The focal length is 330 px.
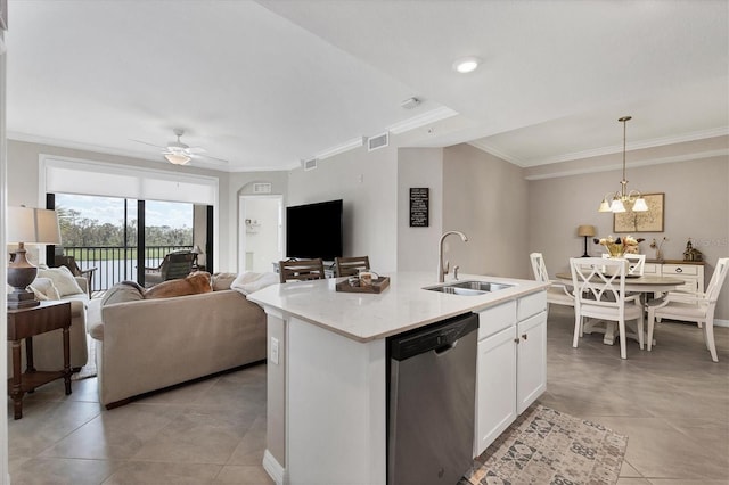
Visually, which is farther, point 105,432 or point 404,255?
point 404,255

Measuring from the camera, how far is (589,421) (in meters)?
2.21

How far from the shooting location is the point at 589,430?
6.90 feet

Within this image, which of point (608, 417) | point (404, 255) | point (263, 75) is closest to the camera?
point (608, 417)

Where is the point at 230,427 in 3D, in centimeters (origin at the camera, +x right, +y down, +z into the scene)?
(-88, 121, 216)

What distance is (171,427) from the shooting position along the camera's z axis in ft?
7.02

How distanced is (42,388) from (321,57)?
3500 mm

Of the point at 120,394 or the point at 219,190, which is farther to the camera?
the point at 219,190

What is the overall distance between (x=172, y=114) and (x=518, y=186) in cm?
566

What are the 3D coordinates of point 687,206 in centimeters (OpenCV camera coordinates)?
(482, -54, 491)

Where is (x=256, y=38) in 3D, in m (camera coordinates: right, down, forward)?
(-0.80, -1.52, 2.44)

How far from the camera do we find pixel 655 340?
3924 mm

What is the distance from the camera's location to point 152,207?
20.4 ft

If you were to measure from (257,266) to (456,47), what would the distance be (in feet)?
21.7

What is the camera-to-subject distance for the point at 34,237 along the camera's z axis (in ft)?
7.97

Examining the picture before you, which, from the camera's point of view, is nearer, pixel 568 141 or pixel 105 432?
pixel 105 432

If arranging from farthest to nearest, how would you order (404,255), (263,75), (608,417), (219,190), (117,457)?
(219,190), (404,255), (263,75), (608,417), (117,457)

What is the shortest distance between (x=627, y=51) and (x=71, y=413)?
172 inches

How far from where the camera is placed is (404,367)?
4.12 feet

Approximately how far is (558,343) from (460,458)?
2917 mm

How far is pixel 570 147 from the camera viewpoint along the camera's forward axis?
5.25 meters

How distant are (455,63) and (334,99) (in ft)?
5.46

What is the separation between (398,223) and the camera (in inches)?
177
